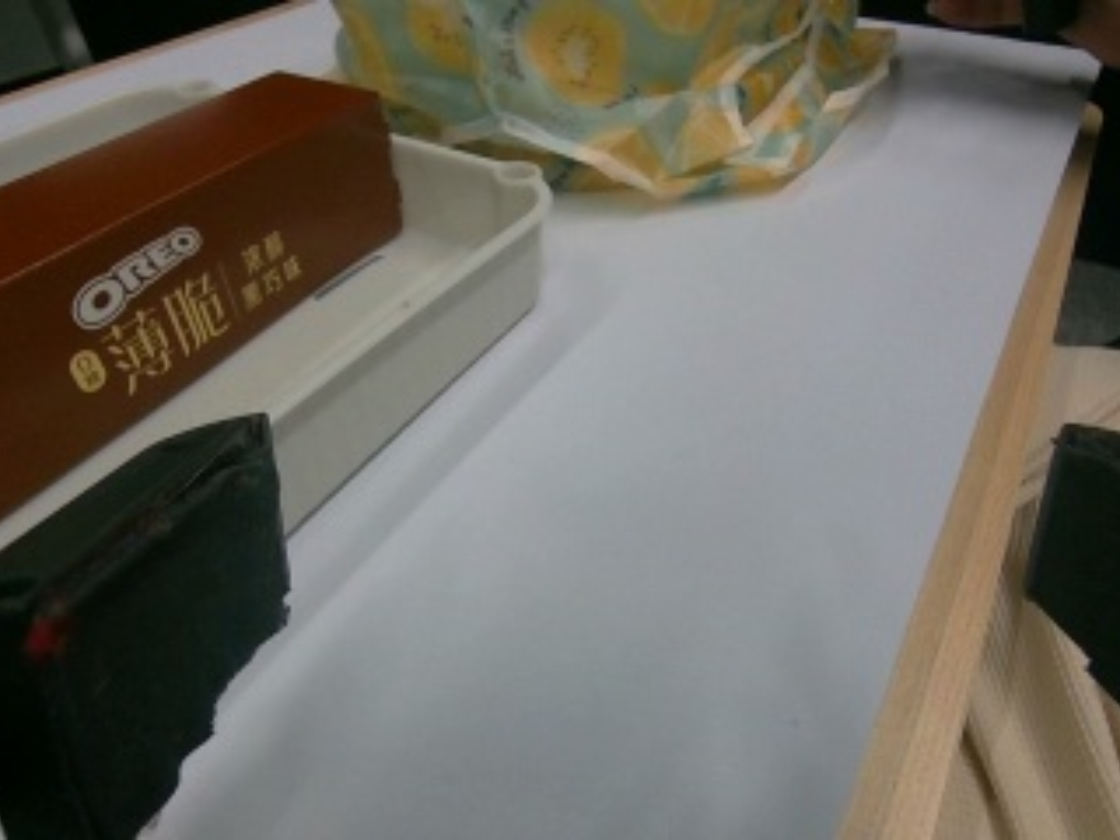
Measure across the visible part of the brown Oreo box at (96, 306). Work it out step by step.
Real size ≈ 7.3 cm
Endpoints: (9, 183), (163, 399)
Size in pixels = sqrt((163 - 9)^2 + (399 - 183)^2) = 265 px
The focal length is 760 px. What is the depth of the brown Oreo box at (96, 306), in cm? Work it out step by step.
Distance from the camera = focal length * real size / size in pixels = 760 * 7.3 / 265 = 20.9 cm
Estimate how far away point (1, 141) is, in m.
0.276
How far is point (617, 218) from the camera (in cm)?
31.4
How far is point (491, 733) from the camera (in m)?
0.160
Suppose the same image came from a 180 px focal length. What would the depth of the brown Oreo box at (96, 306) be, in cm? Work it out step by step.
Distance from the camera = focal length * real size / size in pixels = 180 * 7.3 / 265 = 5.0 cm
